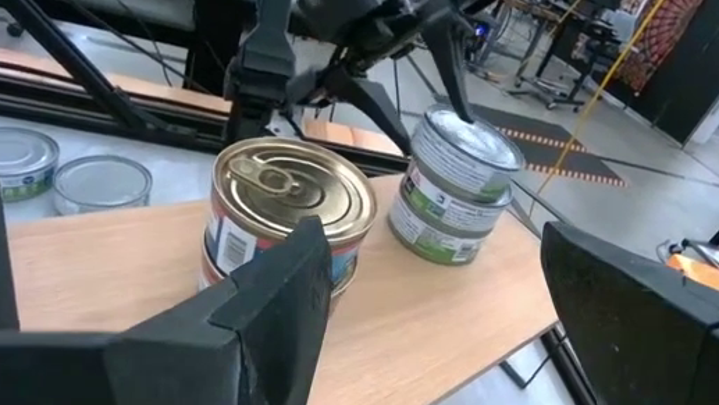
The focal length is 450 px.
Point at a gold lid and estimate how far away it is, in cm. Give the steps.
Position in the image: (283, 180)
Endpoints: (214, 184), (375, 196)
Apparent size = sqrt((375 - 214)**2 + (196 - 184)**2) = 161 px
Physical size ~ 8.3 cm
Depth = focal length * physical size / apparent size = 450 * 8.3 / 161 = 23.2 cm
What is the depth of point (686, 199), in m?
3.762
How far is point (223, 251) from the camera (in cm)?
21.4
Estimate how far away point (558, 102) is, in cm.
469.7
